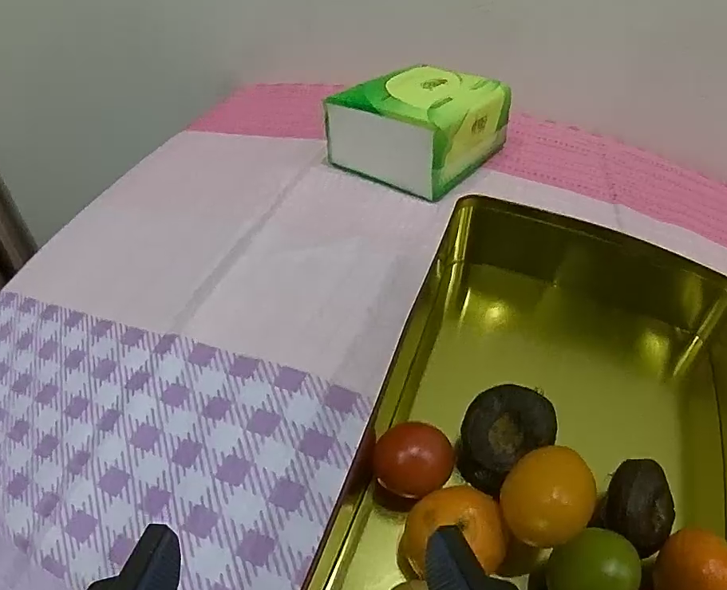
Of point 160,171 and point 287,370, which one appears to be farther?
point 160,171

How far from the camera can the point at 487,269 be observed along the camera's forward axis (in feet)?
0.950

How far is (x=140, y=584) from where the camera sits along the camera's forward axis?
0.075m

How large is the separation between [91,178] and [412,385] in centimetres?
79.3

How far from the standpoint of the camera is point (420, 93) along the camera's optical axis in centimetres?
34.5

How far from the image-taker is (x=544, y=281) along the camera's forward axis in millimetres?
283

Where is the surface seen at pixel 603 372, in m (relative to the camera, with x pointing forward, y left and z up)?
(0.236, -0.127, -0.034)

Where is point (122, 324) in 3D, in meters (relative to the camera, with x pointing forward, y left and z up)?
(0.264, 0.140, -0.012)

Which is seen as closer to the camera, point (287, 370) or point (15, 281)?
point (287, 370)

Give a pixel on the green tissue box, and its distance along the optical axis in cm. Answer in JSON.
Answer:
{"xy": [418, 130], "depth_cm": 32.3}

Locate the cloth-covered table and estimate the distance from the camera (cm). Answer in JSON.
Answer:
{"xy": [163, 313], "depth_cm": 26.9}

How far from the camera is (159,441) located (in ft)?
0.677

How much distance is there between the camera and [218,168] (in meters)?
0.401

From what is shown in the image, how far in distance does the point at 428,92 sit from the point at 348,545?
1.023 feet

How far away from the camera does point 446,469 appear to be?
0.175m

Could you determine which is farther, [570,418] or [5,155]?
[5,155]

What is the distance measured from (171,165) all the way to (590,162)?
1.248ft

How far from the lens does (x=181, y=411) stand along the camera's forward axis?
0.718ft

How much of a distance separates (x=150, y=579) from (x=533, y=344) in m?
0.218
